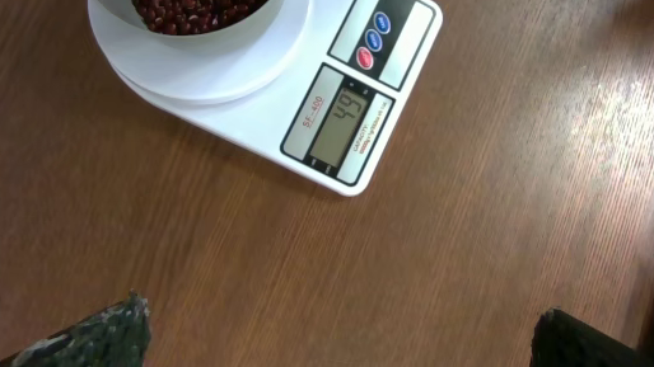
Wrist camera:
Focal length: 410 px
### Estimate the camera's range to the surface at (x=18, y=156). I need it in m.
0.295 meters

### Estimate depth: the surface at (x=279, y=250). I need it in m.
0.283 meters

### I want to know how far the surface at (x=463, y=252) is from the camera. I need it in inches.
11.1 inches

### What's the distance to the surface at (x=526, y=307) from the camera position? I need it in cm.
27.5 centimeters

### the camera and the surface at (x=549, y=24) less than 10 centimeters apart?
no

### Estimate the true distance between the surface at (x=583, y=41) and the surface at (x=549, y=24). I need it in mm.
29 millimeters

